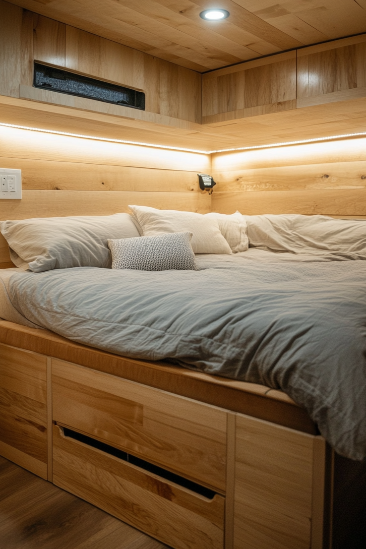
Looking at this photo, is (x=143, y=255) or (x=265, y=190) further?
(x=265, y=190)

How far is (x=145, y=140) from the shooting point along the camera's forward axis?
2.72m

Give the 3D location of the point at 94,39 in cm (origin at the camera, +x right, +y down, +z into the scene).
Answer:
(-42, -110, 210)

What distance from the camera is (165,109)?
97.0 inches

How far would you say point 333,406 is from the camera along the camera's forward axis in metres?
0.90

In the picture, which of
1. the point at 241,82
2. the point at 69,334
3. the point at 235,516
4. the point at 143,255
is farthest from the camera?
the point at 241,82

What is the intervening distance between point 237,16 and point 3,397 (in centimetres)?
180

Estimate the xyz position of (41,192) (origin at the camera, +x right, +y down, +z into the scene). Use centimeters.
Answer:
(-70, -41, 226)

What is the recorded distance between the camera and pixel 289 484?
1.00 meters

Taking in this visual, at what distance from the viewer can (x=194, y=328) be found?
1148 millimetres

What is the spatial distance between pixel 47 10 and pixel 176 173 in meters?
1.41

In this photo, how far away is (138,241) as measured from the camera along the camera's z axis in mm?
2036

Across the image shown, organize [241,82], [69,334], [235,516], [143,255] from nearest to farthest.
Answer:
[235,516] → [69,334] → [143,255] → [241,82]

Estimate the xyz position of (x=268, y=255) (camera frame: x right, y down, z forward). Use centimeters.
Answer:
(45, -10, 239)

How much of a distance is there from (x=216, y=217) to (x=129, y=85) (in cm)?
90

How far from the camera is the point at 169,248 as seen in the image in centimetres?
201

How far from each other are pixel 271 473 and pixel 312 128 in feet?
7.03

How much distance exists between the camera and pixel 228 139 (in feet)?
9.74

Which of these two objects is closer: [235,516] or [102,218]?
[235,516]

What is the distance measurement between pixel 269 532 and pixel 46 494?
0.79 m

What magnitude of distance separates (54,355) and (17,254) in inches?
27.5

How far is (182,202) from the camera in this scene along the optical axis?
3.15 m

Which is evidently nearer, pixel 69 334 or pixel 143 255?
pixel 69 334
